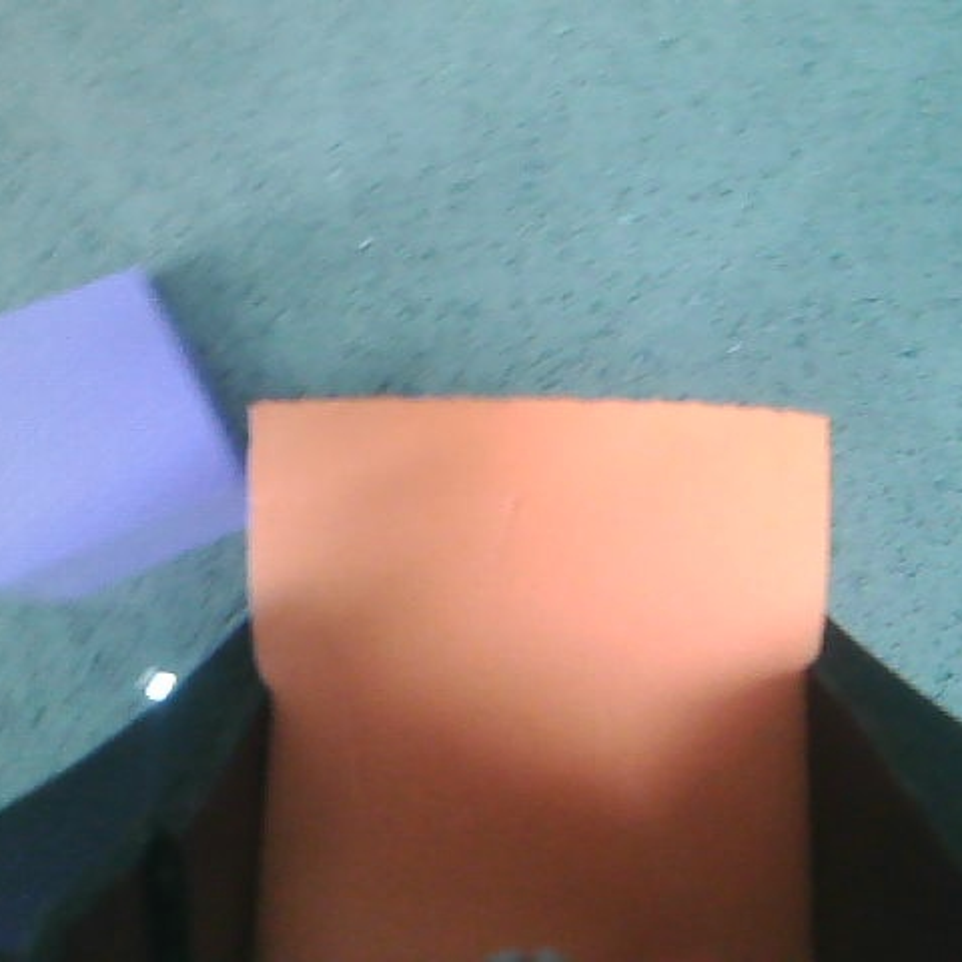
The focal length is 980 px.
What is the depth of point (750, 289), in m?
0.329
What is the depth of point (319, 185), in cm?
31.5
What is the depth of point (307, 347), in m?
0.303
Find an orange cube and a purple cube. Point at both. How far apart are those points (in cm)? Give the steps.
Orange cube: at (536, 664), depth ≈ 9.4 cm
Purple cube: at (61, 429), depth ≈ 23.0 cm
Offset across the image ≈ 11.3 cm
Depth offset = 23.0 - 9.4 = 13.6 cm
Distance = √(offset across the image² + depth offset²) = √(11.3² + 13.6²) = 17.7 cm
